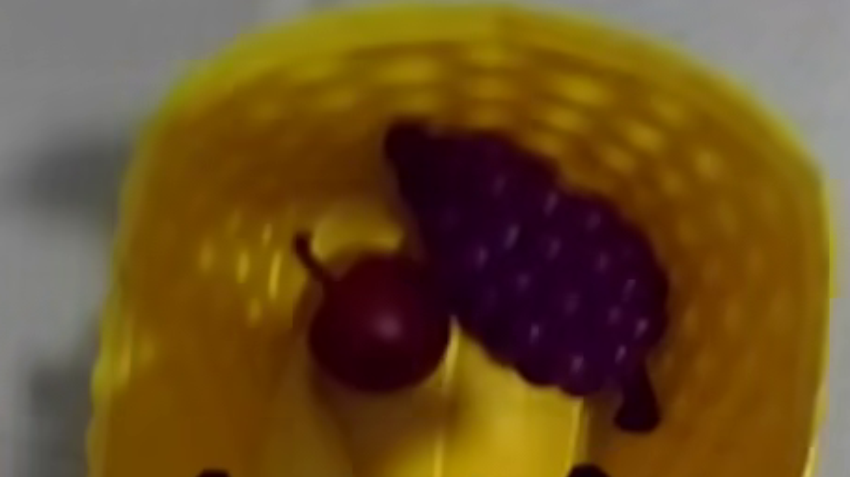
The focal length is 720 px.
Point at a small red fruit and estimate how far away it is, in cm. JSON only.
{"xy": [377, 323], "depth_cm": 24.7}
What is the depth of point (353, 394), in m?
0.29
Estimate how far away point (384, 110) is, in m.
0.24
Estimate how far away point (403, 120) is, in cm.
24.5
